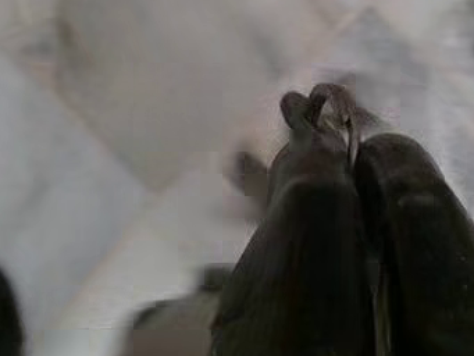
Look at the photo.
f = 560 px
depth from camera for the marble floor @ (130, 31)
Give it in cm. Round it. 66 centimetres
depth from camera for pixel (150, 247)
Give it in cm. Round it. 65 centimetres
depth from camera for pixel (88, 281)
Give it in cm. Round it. 66 centimetres
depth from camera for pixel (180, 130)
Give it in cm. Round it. 65 centimetres
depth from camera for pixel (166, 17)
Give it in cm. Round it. 65 centimetres
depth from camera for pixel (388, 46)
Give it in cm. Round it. 64 centimetres
